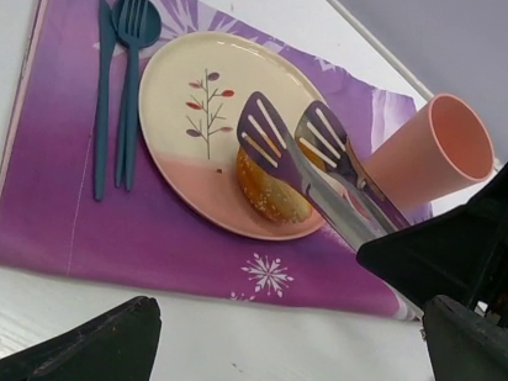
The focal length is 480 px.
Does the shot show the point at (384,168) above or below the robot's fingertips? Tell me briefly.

In the shot, the point at (384,168) is above the robot's fingertips.

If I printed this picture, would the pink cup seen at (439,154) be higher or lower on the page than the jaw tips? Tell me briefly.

In the picture, the pink cup seen at (439,154) appears higher than the jaw tips.

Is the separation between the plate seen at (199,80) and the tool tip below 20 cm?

No.

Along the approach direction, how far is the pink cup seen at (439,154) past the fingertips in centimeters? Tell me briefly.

About 23.2 cm.

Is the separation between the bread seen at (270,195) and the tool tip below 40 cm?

Yes.

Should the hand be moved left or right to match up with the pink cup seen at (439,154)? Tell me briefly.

Hmm, right.

